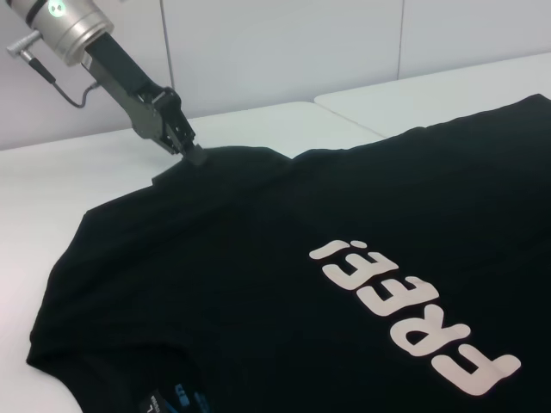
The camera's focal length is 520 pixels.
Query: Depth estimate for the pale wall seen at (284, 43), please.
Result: 78.3cm
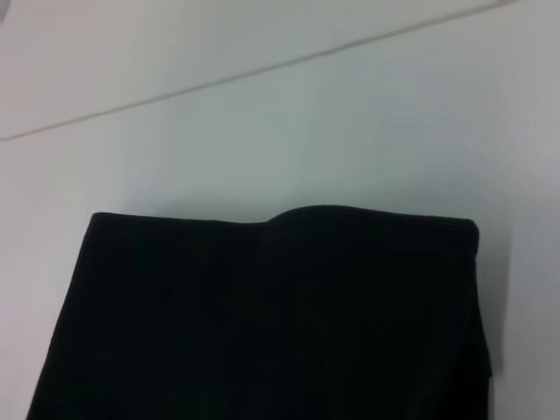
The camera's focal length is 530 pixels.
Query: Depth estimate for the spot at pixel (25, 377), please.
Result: 38.7cm
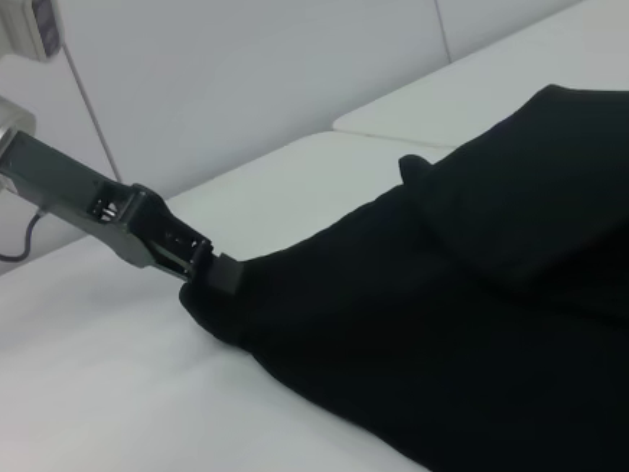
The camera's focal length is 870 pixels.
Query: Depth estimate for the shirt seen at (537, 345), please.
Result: 40.3cm
